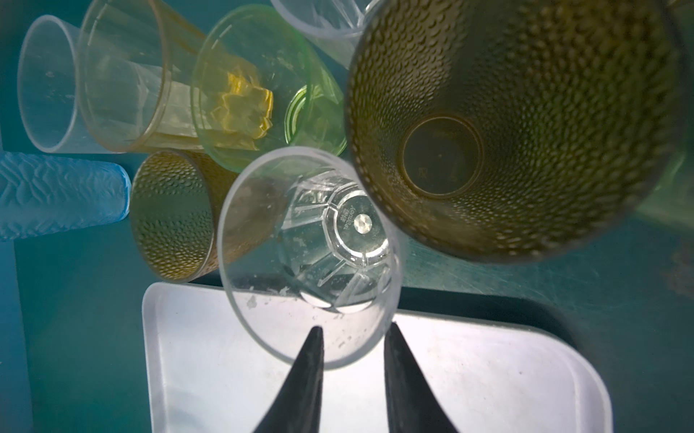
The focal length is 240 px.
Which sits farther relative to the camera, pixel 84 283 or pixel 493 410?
pixel 84 283

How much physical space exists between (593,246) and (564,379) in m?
0.071

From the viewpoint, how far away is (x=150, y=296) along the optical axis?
25.7 cm

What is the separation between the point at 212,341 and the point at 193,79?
22.6 cm

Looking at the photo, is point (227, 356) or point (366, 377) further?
point (227, 356)

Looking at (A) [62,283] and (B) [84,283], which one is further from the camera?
(A) [62,283]

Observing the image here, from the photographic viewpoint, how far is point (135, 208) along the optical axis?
0.150 meters

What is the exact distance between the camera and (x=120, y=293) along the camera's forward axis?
29.7cm

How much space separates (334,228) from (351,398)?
0.124 metres

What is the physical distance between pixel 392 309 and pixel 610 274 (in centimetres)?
13.1

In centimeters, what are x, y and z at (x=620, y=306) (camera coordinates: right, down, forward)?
(14.3, 5.4, 12.8)

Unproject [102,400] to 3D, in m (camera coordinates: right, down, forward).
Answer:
(-0.326, 0.252, 0.325)

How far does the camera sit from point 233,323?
0.227 metres

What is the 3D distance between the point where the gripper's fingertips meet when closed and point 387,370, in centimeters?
1.8

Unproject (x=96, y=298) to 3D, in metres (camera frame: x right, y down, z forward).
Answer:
(-0.329, 0.122, 0.319)

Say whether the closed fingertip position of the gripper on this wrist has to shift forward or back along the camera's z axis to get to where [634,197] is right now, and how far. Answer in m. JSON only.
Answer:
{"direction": "back", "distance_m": 0.041}

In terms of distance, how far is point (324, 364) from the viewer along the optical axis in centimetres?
9.5

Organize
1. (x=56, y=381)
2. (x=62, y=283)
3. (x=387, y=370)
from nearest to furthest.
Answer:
(x=387, y=370) < (x=62, y=283) < (x=56, y=381)

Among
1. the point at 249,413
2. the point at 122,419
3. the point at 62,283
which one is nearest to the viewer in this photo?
the point at 249,413

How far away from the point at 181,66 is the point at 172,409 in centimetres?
33.1

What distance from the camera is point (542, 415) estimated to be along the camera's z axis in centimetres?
14.1

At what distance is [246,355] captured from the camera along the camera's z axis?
0.732ft

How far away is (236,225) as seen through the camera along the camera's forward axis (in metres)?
0.113

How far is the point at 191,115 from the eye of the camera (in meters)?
0.131

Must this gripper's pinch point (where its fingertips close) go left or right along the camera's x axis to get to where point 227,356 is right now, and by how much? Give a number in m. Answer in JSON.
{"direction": "left", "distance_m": 0.114}

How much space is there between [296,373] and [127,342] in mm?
362

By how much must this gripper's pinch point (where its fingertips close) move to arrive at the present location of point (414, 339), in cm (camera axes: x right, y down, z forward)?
(4.6, 3.9, 7.2)
